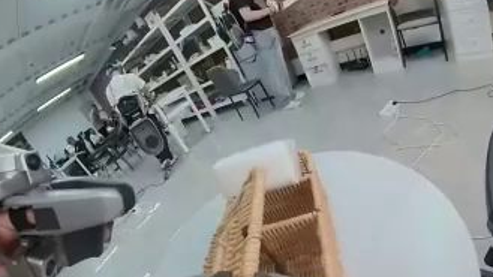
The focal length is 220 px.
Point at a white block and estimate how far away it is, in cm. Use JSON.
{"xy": [262, 160], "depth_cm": 26.7}
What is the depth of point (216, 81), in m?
2.699
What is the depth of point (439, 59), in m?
1.865
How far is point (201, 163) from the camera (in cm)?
256.0
